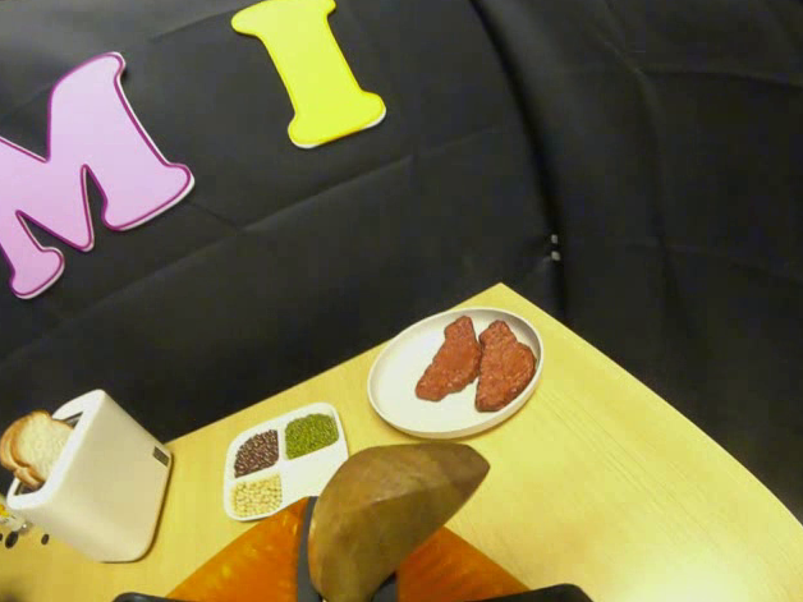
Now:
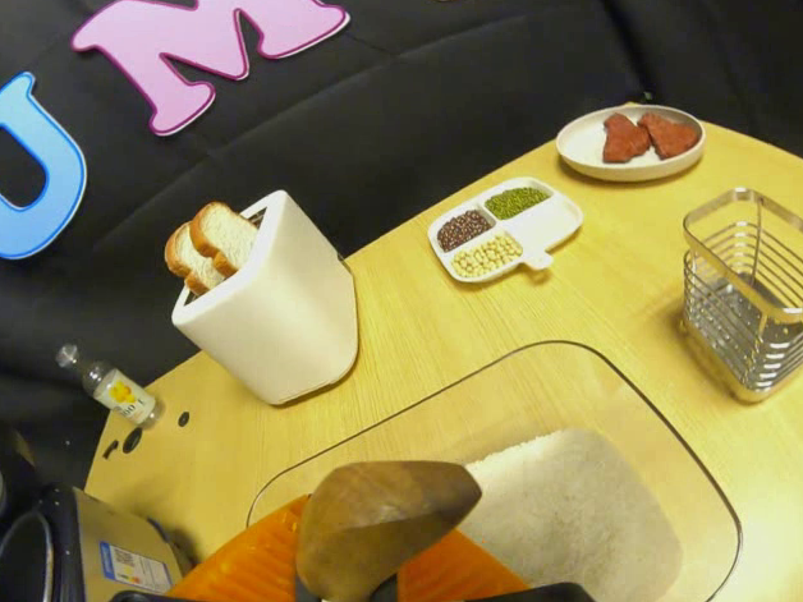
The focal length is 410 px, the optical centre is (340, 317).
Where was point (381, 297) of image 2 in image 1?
[184, 493]
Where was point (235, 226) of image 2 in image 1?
[51, 435]
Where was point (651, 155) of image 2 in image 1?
[467, 395]
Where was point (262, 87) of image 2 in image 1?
[110, 255]
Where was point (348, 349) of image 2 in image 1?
[142, 539]
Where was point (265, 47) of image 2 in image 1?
[108, 216]
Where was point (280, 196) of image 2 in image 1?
[97, 396]
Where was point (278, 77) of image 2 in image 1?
[120, 250]
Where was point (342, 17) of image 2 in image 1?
[186, 180]
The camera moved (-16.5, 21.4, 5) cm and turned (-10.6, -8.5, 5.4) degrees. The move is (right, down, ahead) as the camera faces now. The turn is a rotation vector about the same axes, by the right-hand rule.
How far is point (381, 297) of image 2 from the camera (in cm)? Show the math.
Same point in image 1: (184, 493)
Lens distortion: too large to triangulate
Estimated depth ~ 48.9 cm
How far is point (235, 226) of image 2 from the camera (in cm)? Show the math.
Same point in image 1: (51, 435)
Lens distortion: too large to triangulate
Estimated depth ~ 38.8 cm
